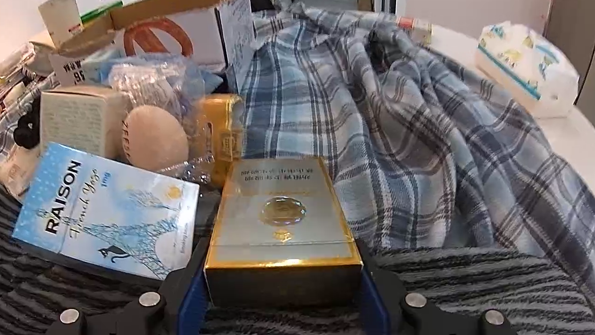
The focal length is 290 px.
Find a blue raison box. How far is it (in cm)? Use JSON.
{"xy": [102, 216], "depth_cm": 11.1}
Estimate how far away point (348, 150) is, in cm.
18.5
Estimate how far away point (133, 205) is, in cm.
12.2
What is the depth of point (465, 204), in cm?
13.9
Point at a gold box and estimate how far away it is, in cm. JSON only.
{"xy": [283, 247], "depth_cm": 10.1}
